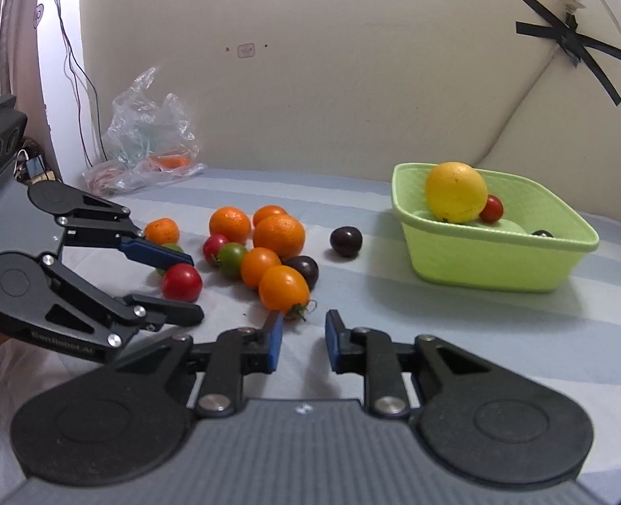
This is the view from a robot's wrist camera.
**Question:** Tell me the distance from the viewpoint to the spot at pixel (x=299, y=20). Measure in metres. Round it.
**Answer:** 0.35 metres

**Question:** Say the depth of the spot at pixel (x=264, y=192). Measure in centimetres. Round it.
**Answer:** 40 centimetres

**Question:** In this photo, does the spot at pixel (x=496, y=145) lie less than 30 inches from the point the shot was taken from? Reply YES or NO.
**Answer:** YES

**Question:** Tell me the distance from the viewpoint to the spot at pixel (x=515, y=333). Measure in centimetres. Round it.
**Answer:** 16 centimetres

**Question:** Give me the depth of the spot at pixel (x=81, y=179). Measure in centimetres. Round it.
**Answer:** 66 centimetres

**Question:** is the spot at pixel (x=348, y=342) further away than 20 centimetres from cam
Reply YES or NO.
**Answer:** NO

